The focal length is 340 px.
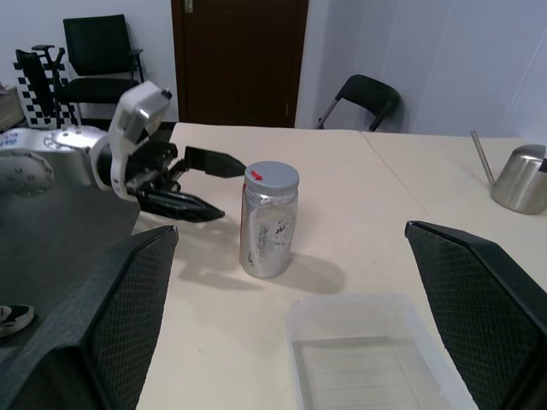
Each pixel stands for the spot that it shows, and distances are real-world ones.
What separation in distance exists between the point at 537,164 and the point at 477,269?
1.857 ft

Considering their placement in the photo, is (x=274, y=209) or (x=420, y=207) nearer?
(x=274, y=209)

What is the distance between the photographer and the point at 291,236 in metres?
0.342

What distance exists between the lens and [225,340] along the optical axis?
0.287m

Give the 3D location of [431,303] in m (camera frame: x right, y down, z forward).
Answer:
(0.044, 0.027, 0.090)

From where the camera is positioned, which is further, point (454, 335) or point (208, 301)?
point (208, 301)

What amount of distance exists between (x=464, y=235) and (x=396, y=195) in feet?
1.579

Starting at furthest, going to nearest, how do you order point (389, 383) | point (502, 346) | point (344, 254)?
1. point (344, 254)
2. point (389, 383)
3. point (502, 346)

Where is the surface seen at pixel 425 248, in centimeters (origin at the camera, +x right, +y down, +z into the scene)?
(4.4, 1.2, 9.4)

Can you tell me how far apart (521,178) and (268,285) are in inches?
17.46

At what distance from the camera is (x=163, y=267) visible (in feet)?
0.289

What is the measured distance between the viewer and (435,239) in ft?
0.291

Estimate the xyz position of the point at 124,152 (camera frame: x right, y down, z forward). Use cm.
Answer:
(-13.5, -4.9, 31.9)

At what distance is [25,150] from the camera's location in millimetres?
330

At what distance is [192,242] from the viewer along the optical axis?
0.390 meters

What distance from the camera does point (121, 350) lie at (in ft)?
0.210

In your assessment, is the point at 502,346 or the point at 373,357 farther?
the point at 373,357

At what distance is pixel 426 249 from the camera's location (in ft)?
0.306

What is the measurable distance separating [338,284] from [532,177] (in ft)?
1.248

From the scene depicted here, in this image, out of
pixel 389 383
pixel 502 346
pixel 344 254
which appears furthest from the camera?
pixel 344 254

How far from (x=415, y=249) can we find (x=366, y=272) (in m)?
0.290

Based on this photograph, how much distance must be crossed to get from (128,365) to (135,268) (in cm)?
1.9

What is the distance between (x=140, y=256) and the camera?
7.4 centimetres
